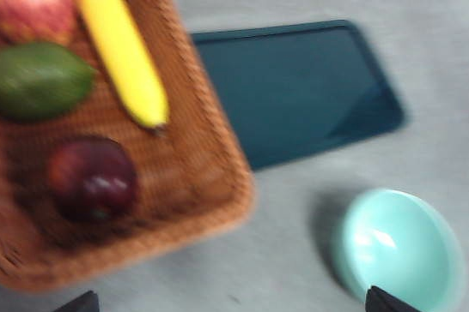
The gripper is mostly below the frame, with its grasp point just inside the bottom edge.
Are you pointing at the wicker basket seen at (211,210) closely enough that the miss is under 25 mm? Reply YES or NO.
NO.

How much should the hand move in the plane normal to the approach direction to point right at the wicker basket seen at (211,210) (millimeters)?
19 mm to the left, 41 mm down.

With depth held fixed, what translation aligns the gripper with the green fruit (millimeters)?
148 mm to the left, 58 mm up.

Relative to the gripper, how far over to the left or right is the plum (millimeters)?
100 mm to the left.

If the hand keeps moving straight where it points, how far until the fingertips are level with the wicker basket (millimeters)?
Roughly 185 mm.

